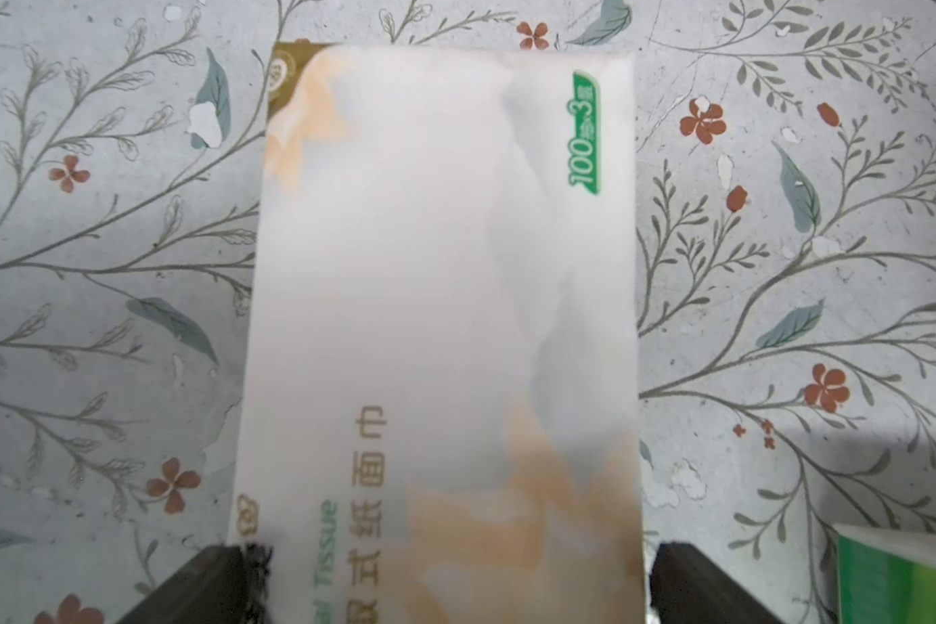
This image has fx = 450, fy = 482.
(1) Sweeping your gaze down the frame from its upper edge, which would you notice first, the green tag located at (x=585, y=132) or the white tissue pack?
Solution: the green tag
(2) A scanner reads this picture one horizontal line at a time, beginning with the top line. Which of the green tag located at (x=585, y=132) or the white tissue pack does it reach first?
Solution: the green tag
